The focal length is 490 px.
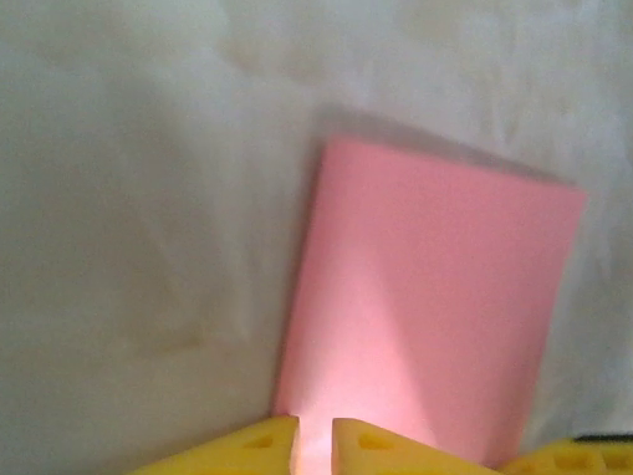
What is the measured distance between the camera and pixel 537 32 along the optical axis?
0.390 ft

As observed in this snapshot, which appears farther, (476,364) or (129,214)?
(476,364)

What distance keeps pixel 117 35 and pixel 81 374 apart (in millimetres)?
47

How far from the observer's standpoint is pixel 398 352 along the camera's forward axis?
0.347 ft

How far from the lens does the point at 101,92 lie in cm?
6.4

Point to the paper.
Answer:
(433, 296)

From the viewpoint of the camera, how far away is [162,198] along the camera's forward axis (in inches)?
2.81

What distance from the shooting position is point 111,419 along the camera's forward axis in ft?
0.237

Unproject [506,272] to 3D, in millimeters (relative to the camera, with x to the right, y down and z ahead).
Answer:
(49, 9, 125)

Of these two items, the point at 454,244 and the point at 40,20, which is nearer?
the point at 40,20

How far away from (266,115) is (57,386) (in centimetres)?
5.1

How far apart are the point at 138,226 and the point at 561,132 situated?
11.5cm

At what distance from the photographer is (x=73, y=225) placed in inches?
2.55

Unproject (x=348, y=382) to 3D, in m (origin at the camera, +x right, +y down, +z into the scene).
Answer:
(0.007, 0.030, 0.099)

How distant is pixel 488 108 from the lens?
0.369 ft

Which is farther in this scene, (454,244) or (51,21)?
(454,244)

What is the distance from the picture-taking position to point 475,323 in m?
0.121
